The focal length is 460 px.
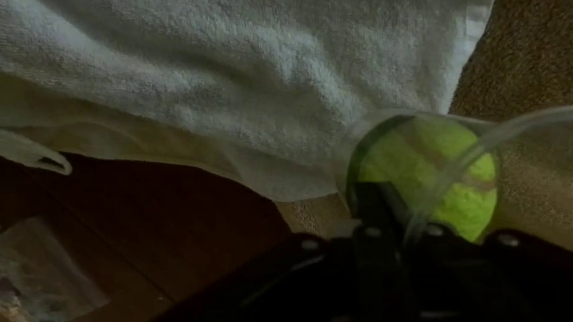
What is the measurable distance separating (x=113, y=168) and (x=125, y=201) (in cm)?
4.6

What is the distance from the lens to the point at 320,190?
36.1 cm

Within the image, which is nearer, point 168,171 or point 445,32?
point 445,32

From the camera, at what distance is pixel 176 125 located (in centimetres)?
32.8

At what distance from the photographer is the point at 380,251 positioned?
0.12 meters

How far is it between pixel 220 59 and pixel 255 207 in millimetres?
184

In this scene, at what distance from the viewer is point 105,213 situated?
1.531 feet

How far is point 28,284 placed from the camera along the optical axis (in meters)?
0.50

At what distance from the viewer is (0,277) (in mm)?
485

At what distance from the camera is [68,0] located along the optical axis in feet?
0.91

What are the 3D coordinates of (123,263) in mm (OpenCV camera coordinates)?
(-187, 118, 532)

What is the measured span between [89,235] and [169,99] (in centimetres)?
25.6

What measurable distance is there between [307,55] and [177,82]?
3.48 inches

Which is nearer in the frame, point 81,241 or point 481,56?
point 481,56

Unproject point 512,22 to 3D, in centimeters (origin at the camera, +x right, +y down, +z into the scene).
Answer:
(14.7, -9.0, 29.2)

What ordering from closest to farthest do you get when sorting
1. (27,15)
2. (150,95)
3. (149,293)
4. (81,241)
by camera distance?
(27,15), (150,95), (81,241), (149,293)

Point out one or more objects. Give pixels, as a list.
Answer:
- ball (423,166)

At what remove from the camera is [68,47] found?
0.899ft
